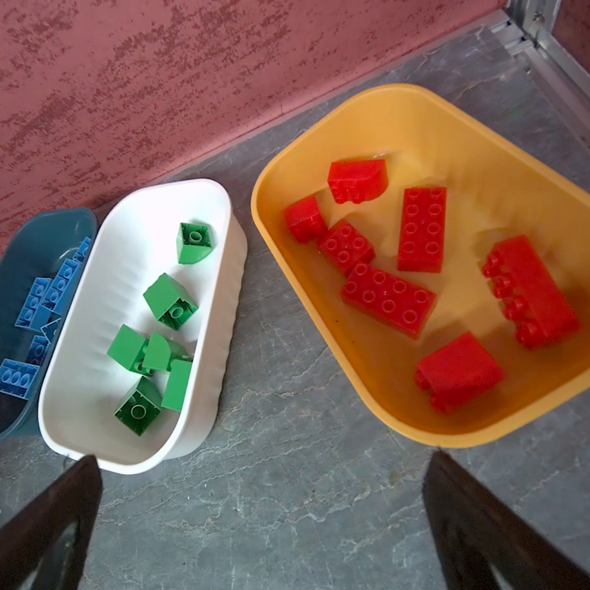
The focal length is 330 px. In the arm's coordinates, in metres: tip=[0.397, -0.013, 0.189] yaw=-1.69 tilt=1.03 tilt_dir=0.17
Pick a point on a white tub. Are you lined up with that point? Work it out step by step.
White tub: pixel (77, 398)
Spot straight below the gripper: (357, 476)
Offset right in the image: about -0.249 m
Offset up in the image: about 0.063 m
Image right, in the arm's axes = (cos(yaw), sin(yaw)) = (cos(-1.69), sin(-1.69)) = (-0.119, -0.993)
Image up, in the arm's axes = (-sin(yaw), cos(yaw)) = (0.993, -0.119)
Move = offset right * image right + offset up * image up = -0.249 * (-0.119, -0.993) + 0.063 * (0.993, -0.119) = (0.092, 0.240) m
Target = tip + move = (0.397, -0.013) + (0.092, 0.240) = (0.489, 0.227) m
Length of the move = sqrt(0.092^2 + 0.240^2) = 0.257 m
Lined up (within 0.02 m)? 0.257 >= 0.02, so no
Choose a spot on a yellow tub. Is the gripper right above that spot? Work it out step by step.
Yellow tub: pixel (557, 204)
Spot straight below the gripper: (357, 476)
Offset right in the image: about 0.147 m
Offset up in the image: about 0.134 m
Image right, in the arm's axes = (cos(yaw), sin(yaw)) = (cos(-1.69), sin(-1.69)) = (-0.119, -0.993)
Image up, in the arm's axes = (-sin(yaw), cos(yaw)) = (0.993, -0.119)
Move = offset right * image right + offset up * image up = 0.147 * (-0.119, -0.993) + 0.134 * (0.993, -0.119) = (0.116, -0.162) m
Target = tip + move = (0.397, -0.013) + (0.116, -0.162) = (0.513, -0.175) m
Length of the move = sqrt(0.116^2 + (-0.162)^2) = 0.199 m
Lined up (within 0.02 m)? 0.199 >= 0.02, so no
